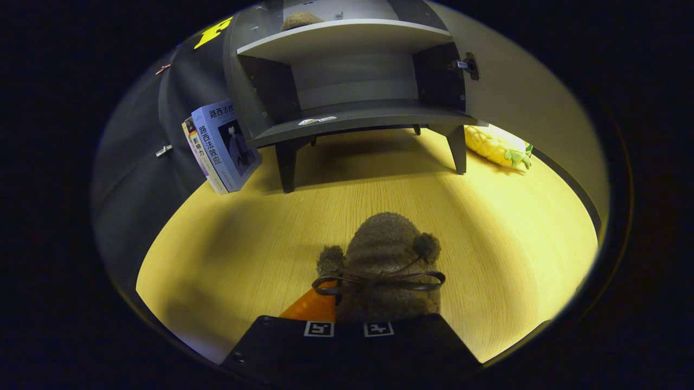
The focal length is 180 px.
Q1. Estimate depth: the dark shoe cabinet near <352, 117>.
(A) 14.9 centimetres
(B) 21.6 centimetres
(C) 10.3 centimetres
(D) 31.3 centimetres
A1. B

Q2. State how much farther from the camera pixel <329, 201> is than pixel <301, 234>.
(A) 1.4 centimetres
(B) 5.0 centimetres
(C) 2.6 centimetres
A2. B

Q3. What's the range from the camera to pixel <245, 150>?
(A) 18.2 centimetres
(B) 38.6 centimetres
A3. B

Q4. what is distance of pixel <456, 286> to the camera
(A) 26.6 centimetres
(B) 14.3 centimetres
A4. B

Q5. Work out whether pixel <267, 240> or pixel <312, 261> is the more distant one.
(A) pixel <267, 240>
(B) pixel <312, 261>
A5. A

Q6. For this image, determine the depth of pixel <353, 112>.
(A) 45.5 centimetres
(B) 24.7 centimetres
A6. B

